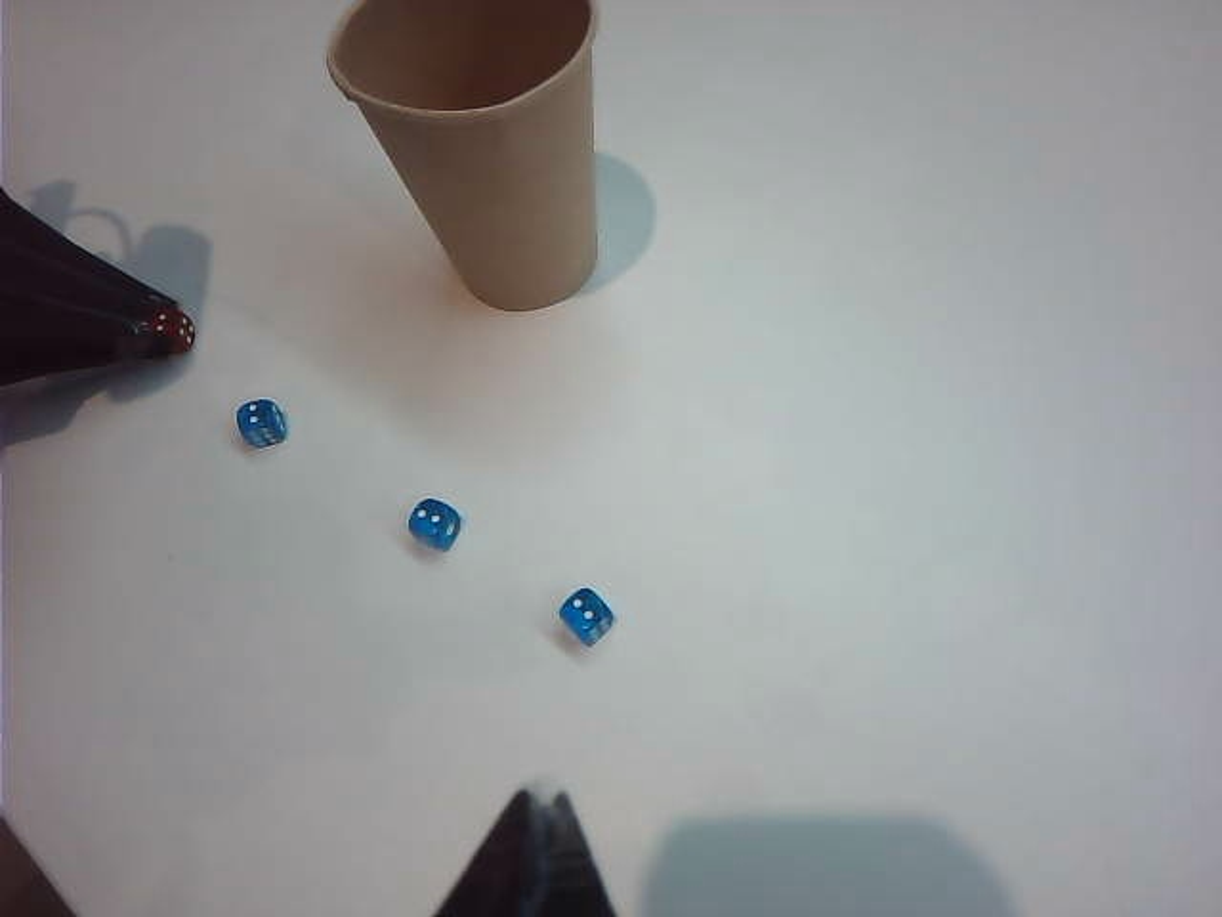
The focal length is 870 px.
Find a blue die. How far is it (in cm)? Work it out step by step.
Location: (587, 616)
Endpoints: (568, 597), (604, 633)
Apparent span = √((604 − 568)² + (633 − 597)²) = 51 px
Physical span ≈ 1.4 cm
Distance = focal length × physical span ÷ apparent span = 870 × 1.4 ÷ 51 = 23.9 cm
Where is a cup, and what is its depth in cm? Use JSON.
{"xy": [499, 191], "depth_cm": 25.4}
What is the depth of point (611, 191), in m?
0.34
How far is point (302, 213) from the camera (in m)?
0.35
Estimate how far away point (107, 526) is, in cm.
28.5
